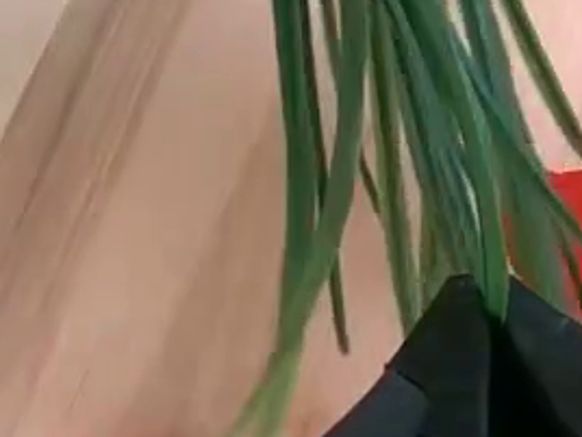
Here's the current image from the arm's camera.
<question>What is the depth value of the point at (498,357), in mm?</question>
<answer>~82 mm</answer>
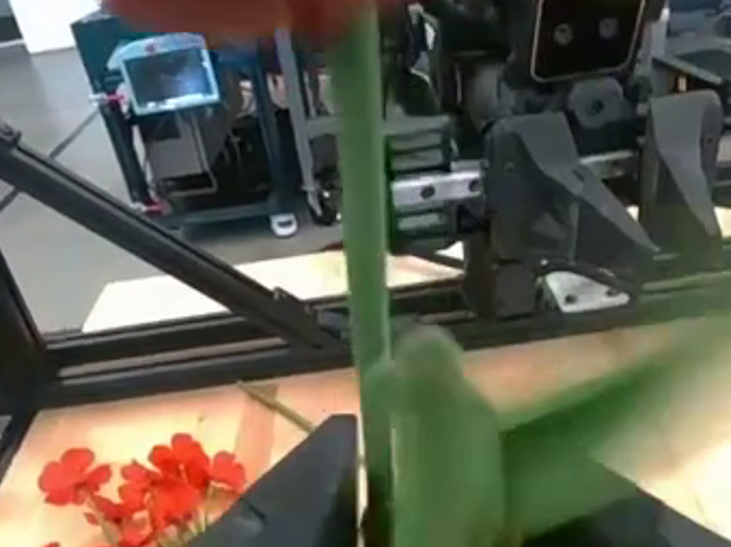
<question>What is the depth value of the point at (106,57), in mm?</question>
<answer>~2321 mm</answer>
